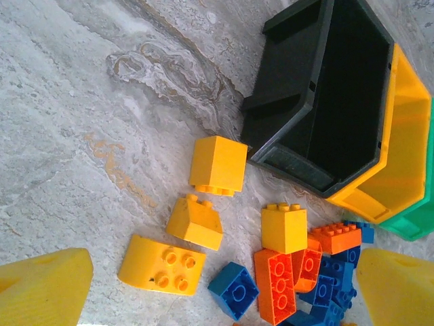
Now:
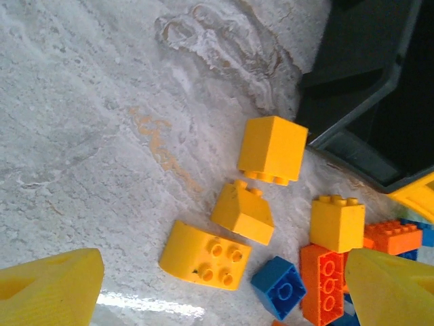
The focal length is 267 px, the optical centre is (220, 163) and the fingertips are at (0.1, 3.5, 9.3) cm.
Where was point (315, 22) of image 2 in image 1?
[253, 54]
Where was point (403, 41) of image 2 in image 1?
[314, 70]
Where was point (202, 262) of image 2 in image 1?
[158, 270]
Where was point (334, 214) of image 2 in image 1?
[279, 220]
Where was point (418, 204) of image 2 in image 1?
[353, 206]
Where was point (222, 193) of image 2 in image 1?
[175, 207]
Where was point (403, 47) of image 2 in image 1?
[315, 75]
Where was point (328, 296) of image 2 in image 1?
[281, 295]
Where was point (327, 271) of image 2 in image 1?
[278, 271]
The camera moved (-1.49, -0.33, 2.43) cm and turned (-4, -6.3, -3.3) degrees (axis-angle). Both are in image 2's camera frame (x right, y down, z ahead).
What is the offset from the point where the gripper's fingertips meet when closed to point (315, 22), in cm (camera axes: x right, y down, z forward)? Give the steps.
In image 1: (253, 54)
Lens distortion: small, but the shift is too small to rely on once the turn is undone
Estimated depth ~ 23.0 cm
Right of the camera ~ 8.3 cm
Down from the camera ~ -12.3 cm
From the fingertips = (right, down, depth) - fingertips = (8.3, -12.3, 23.0) - (0.1, 3.5, 9.3) = (8.2, -15.8, 13.7) cm
Between the fingers? no
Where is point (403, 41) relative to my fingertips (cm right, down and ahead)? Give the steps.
In image 1: (314, 70)
Lens distortion: small
With the camera's turn undone = (314, 70) rotated by (4, 6.3, 3.3) degrees = (358, 50)
Disparity in x = 358 - 403 = -45 px
Pixels from centre = 358 - 220 = 138 px
Depth = (focal length * move right - pixels from centre * move ahead) / disparity = (267 * (-1.49) - 138 * 2.43) / (-45) = (-397.83 - 335.34) / (-45) = -733.17 / (-45) = 16.3 cm
Right of the camera ~ 11.3 cm
Down from the camera ~ -7.6 cm
From the fingertips = (right, down, depth) - fingertips = (11.3, -7.6, 16.3) - (0.1, 3.5, 9.3) = (11.2, -11.1, 7.0) cm
Between the fingers? no
